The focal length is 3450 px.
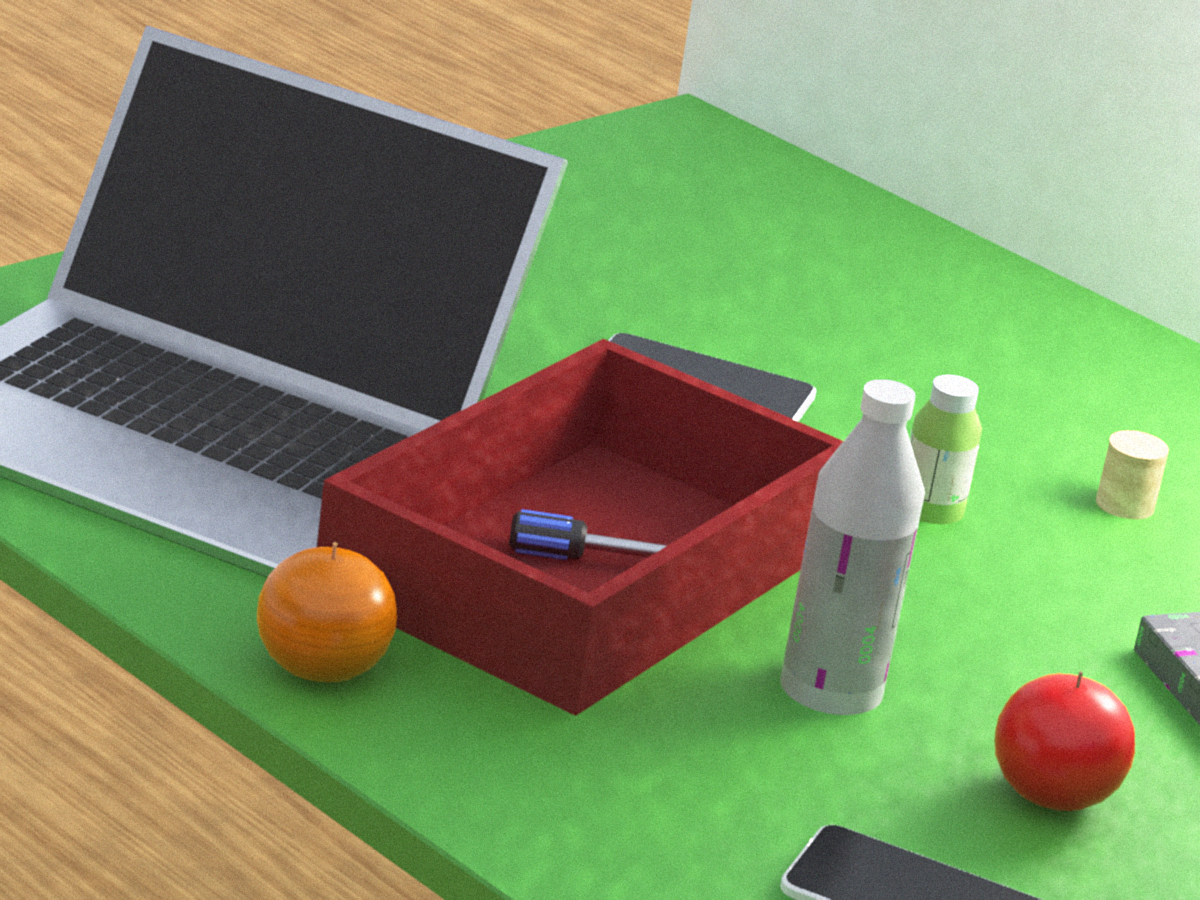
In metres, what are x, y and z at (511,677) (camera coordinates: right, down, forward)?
(-0.053, 0.135, 2.051)

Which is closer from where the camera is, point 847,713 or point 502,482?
point 847,713

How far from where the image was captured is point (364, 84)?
5.318 m

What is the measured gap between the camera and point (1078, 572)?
89.59 inches

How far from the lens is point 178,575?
211.3 centimetres

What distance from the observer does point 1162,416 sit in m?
2.505

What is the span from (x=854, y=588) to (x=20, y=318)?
0.662 metres

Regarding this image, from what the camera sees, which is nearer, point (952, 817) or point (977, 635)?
point (952, 817)

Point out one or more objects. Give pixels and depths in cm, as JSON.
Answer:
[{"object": "bottle", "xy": [856, 561], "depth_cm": 202.6}, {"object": "laptop", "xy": [262, 299], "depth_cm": 234.9}]

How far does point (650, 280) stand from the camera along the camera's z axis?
2593mm

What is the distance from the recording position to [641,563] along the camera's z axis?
2051 millimetres

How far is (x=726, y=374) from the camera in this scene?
2449 mm

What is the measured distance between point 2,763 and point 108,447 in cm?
139.4

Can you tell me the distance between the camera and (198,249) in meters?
2.369

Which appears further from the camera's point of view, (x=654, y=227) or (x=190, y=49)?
(x=654, y=227)

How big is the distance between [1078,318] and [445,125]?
57.7 centimetres

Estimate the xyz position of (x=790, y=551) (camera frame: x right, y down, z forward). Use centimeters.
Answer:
(12.1, 6.5, 220.2)

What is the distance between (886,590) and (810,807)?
14.4cm
